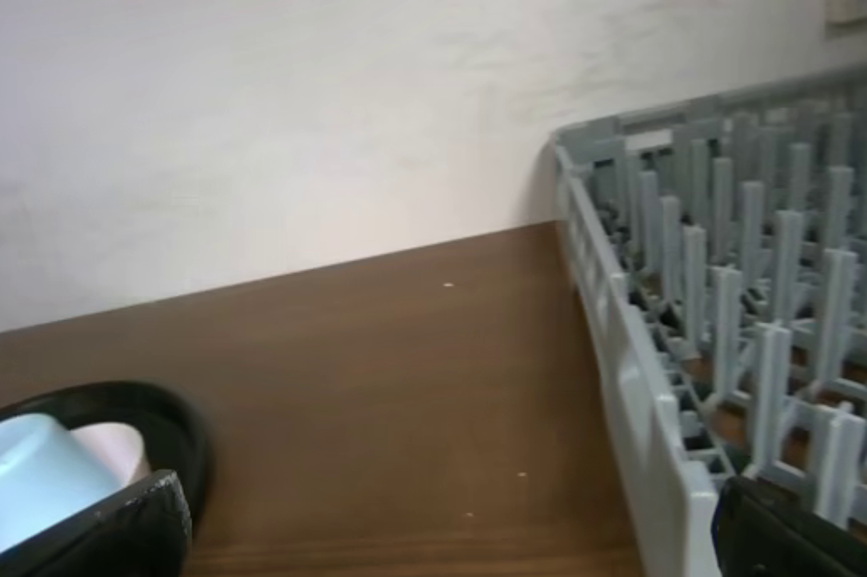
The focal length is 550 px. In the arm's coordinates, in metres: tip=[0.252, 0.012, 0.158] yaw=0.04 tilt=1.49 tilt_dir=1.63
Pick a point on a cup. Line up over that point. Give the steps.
Cup: at (22, 476)
Where the gripper would land: below the picture
Offset right in the picture: about -0.248 m
Offset up in the picture: about 0.136 m
Picture right, in the arm's axes = (cos(yaw), sin(yaw)) = (cos(0.04), sin(0.04)) = (0.999, 0.040)
Picture up, in the arm's axes = (-sin(yaw), cos(yaw)) = (-0.040, 0.999)
Move = offset right * picture right + offset up * picture up = -0.248 * (0.999, 0.040) + 0.136 * (-0.040, 0.999) = (-0.253, 0.126) m
Goal = tip + move = (0.252, 0.012) + (-0.253, 0.126) = (-0.001, 0.138) m
Distance to move = sqrt((-0.253)^2 + 0.126^2) = 0.283 m
Already lined up (within 0.02 m)? 0.283 >= 0.02, so no
